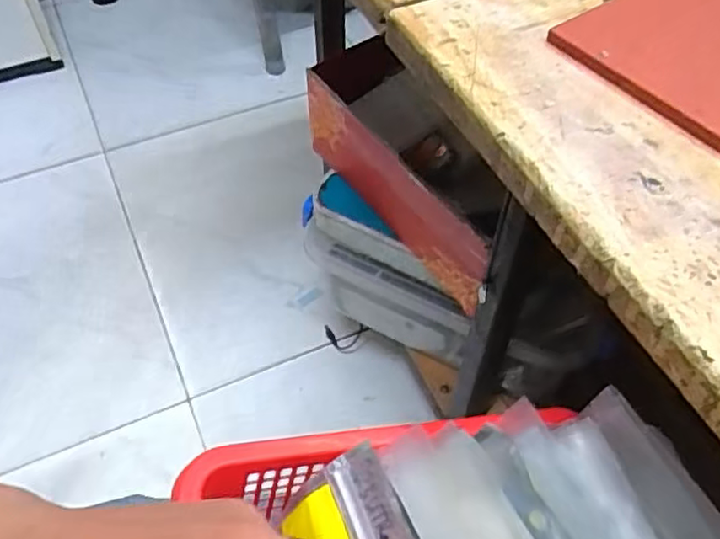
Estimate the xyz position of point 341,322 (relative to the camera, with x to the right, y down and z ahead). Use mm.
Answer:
(-30, 86, 1060)

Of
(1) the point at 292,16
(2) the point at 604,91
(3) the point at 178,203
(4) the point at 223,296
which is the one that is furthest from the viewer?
(1) the point at 292,16

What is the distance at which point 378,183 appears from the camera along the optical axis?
2.300ft

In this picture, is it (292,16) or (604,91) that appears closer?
(604,91)

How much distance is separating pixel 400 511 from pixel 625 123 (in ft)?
0.597

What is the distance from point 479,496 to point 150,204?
1159 millimetres

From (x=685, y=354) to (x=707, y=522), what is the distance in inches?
3.87

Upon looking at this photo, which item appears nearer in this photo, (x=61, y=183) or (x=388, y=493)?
(x=388, y=493)

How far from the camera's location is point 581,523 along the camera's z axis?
0.261 meters

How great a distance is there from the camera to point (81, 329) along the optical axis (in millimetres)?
1103

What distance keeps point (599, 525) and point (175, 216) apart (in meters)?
1.122

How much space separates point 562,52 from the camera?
0.307 meters

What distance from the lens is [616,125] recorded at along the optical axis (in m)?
0.276

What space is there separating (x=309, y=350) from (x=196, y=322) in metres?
0.210

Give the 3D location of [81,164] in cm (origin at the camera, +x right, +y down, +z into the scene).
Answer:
(-56.6, -21.3, 134.4)

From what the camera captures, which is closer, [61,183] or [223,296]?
[223,296]

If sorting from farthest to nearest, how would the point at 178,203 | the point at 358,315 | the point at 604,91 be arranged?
1. the point at 178,203
2. the point at 358,315
3. the point at 604,91

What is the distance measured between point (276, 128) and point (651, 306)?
119.9 centimetres

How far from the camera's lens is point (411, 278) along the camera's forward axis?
743mm

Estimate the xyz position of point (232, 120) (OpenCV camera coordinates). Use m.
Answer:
(-0.272, -0.319, 1.410)

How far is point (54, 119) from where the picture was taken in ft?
4.601

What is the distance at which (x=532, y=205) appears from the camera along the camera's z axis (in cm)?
26.5

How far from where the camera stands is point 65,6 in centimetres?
173.4
